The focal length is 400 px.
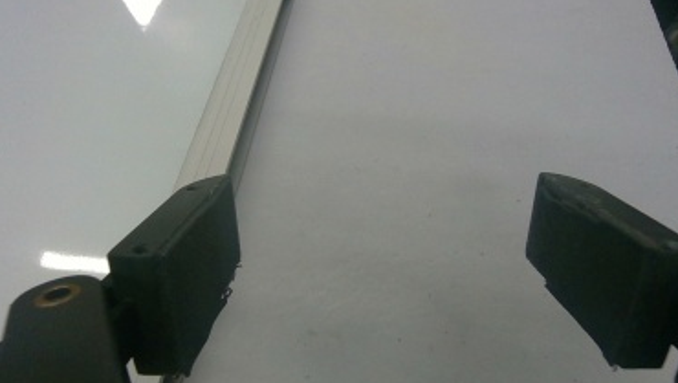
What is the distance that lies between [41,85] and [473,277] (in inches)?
7.81

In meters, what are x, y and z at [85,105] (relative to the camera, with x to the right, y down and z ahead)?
(-0.108, -0.037, 0.175)

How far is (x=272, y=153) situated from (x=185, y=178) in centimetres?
3.4

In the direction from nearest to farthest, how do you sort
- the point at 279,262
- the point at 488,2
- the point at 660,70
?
the point at 279,262 → the point at 660,70 → the point at 488,2

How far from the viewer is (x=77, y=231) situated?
14.3 cm

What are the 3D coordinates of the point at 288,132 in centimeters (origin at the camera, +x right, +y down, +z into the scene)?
(-2.0, -2.4, 16.4)

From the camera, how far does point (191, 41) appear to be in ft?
0.64

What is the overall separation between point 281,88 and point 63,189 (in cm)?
9.3

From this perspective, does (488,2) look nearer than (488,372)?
No

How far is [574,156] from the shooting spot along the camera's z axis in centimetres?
15.4

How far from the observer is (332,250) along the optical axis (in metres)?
0.14

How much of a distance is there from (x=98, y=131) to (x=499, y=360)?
0.566 ft

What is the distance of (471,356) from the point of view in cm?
11.7

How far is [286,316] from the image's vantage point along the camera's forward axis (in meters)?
0.13

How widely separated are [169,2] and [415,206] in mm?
168

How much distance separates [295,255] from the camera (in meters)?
0.14

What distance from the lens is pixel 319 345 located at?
121 millimetres

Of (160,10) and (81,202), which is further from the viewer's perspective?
(160,10)

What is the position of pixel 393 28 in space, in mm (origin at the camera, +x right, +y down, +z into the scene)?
(27, -81, 198)

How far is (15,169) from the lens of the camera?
158 mm

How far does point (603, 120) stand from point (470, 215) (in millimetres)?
78

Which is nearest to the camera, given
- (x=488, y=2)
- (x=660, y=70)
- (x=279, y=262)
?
(x=279, y=262)

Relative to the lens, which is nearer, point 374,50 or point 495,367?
point 495,367
